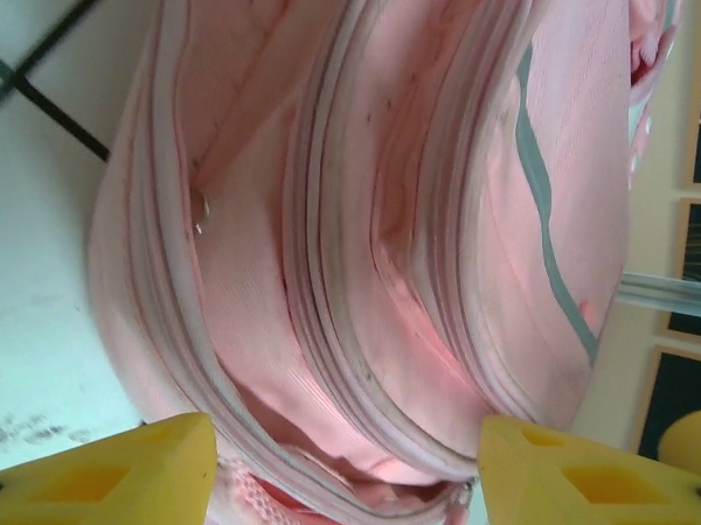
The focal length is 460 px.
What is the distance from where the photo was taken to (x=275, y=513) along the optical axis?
0.491 ft

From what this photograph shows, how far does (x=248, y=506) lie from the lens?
14.5cm

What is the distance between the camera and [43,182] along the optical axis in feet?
0.437

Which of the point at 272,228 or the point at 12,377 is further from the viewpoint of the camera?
the point at 12,377

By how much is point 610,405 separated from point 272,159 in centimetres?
83.4

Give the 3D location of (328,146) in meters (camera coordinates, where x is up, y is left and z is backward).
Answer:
(0.027, 0.005, -0.106)

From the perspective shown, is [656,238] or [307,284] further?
[656,238]

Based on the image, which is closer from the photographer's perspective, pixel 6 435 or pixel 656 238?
pixel 6 435

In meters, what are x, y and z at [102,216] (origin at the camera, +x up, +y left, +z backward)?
(0.013, 0.071, -0.131)

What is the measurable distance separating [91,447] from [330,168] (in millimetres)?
72

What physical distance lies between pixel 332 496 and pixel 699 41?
1.783 feet

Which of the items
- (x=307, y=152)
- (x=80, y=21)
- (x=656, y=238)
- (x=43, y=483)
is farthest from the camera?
(x=656, y=238)

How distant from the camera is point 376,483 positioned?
0.180m

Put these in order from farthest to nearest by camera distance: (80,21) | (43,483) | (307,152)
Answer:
(80,21) > (307,152) > (43,483)

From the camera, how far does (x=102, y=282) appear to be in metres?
0.134

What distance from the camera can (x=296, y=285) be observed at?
0.368 ft

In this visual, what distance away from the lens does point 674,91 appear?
1.654ft

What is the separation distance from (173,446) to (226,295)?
4.6cm

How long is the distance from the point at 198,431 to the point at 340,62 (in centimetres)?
8.3

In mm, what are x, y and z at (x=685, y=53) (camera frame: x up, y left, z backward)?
(210, -334, -467)

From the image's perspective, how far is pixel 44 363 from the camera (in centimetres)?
14.1

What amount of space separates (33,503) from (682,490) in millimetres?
88

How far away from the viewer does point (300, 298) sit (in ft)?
0.369
